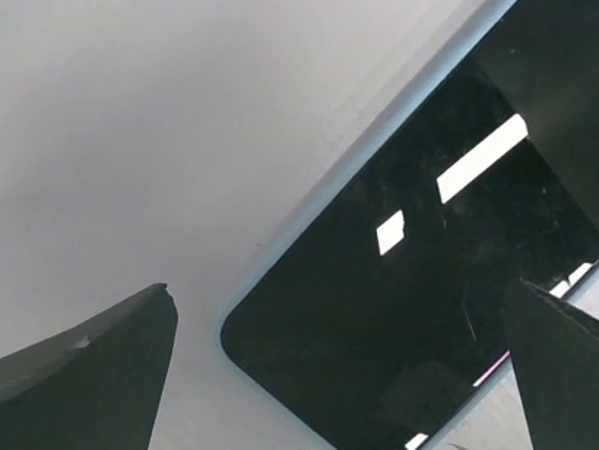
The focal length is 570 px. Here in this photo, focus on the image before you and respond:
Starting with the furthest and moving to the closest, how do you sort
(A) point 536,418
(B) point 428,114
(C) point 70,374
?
(B) point 428,114 → (A) point 536,418 → (C) point 70,374

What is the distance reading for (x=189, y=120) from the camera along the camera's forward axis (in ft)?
0.593

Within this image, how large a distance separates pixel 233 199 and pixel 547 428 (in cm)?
11.2

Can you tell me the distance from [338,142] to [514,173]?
0.057 metres

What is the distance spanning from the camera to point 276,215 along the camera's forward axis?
183 mm

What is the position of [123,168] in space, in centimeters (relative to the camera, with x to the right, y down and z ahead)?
(-5.5, -1.8, 18.2)

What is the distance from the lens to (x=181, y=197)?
183mm

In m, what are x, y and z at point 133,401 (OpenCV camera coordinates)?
(-0.035, 0.037, 0.124)

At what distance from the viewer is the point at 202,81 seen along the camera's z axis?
0.180 m

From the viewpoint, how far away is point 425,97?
17.5 centimetres

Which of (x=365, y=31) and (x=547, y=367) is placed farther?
(x=365, y=31)

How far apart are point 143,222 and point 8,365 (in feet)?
0.302

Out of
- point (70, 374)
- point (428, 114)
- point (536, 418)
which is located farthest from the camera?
point (428, 114)

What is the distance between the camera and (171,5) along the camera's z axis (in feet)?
0.581

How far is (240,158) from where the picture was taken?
182mm

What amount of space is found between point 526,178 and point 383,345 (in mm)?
71

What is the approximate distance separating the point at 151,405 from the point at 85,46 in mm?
110

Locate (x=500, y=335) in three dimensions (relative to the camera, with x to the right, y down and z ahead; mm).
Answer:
(66, 36, 183)

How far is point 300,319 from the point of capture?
0.184 metres

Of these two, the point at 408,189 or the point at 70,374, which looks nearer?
the point at 70,374

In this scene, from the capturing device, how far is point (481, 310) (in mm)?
183

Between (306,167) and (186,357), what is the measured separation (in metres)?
0.073
